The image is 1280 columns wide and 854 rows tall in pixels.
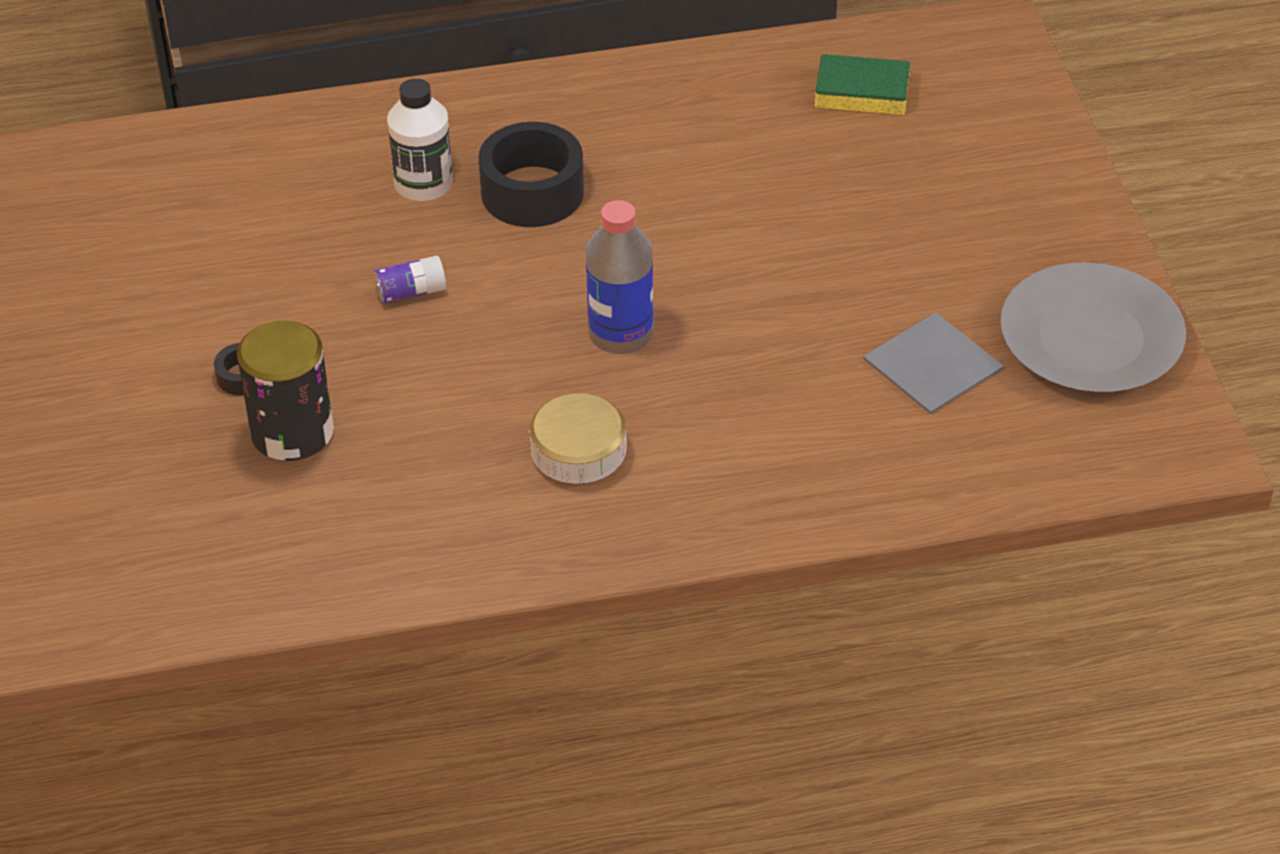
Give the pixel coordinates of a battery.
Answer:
[410,279]

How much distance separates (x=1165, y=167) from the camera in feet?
11.667

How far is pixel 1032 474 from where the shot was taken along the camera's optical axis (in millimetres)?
2342

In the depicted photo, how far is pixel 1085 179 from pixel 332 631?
895 millimetres

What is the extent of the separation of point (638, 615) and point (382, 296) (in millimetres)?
693

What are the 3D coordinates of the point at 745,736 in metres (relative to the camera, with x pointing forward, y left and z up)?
(2.917, -0.116, -0.340)

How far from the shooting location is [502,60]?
3307 millimetres

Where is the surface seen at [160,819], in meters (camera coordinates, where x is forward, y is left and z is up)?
(2.850, 0.514, -0.421)

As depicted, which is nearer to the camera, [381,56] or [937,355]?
[937,355]

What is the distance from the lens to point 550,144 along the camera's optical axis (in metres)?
2.603

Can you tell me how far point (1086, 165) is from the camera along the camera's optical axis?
8.605ft

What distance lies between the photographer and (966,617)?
9.938ft

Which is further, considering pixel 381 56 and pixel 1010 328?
pixel 381 56

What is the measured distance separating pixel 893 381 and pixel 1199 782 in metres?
0.724

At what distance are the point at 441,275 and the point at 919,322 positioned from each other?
0.448 m

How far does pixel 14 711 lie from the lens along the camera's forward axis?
2.204 m

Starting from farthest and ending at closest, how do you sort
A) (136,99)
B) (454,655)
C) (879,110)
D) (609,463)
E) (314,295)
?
(136,99) > (454,655) > (879,110) > (314,295) > (609,463)

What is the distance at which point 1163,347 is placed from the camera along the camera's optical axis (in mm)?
2431
